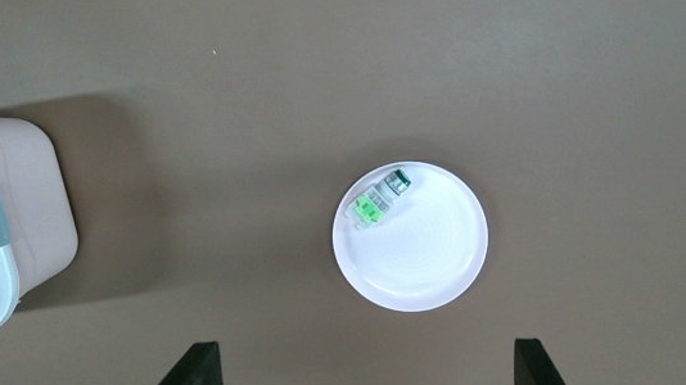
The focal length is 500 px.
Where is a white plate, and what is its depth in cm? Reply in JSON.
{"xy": [411, 263], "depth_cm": 61.1}
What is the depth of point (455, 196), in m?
0.594
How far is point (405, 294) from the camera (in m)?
0.614
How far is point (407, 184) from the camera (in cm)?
58.1
